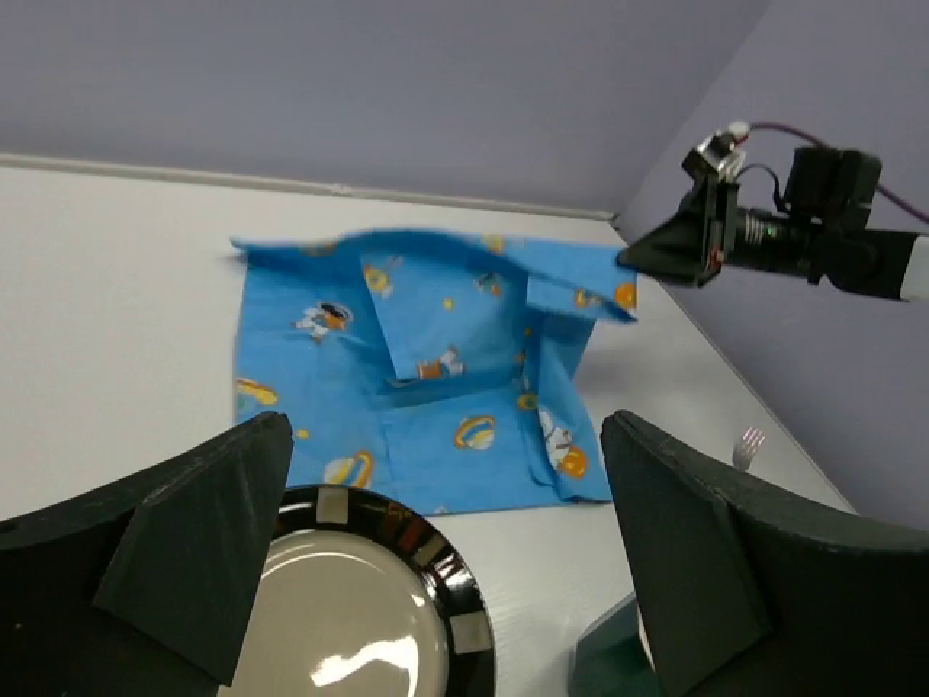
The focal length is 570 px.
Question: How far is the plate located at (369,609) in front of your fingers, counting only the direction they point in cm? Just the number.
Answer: 3.0

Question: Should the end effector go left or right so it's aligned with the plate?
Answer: left

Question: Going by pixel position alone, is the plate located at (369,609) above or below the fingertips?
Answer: below

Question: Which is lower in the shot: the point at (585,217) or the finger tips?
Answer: the finger tips

